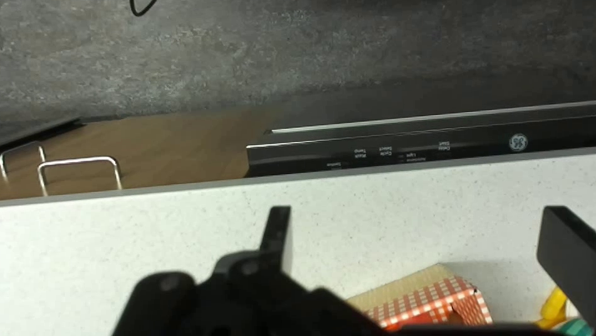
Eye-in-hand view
What distance separates point (314,51) from point (225,22)? (in centimetres)
Answer:
26.2
Find the depth of point (95,253). (in centimetres)
Answer:
53.1
Seen from the camera, which is farther off, point (195,96) or point (402,333)?
Answer:
point (195,96)
